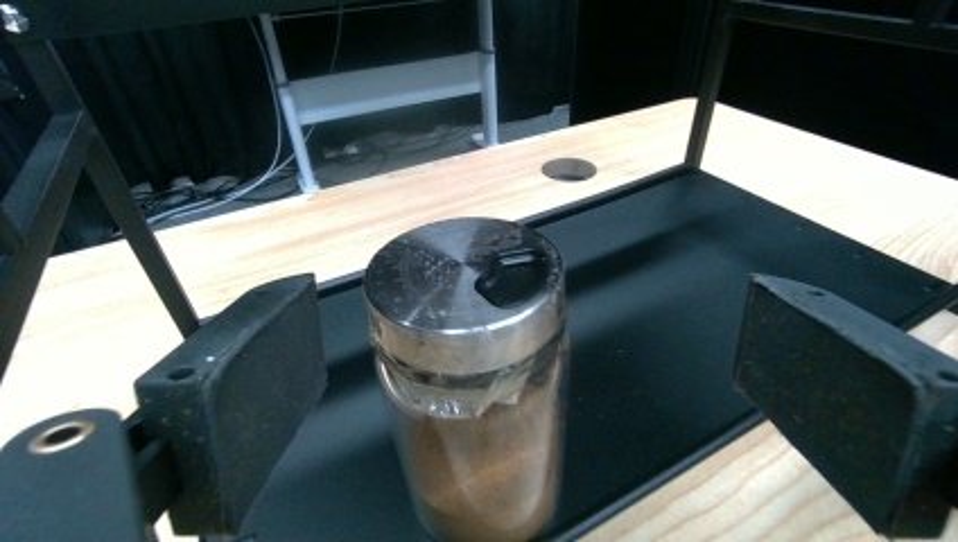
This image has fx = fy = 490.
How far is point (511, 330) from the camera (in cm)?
11.0
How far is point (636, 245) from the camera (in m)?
0.302
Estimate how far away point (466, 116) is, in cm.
209.6
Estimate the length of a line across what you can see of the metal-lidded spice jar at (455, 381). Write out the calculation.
Actual size ≈ 4.8 cm
Endpoints: (382, 386), (564, 375)
Size in the image = √((564 - 382)² + (386 - 375)²) = 182 px
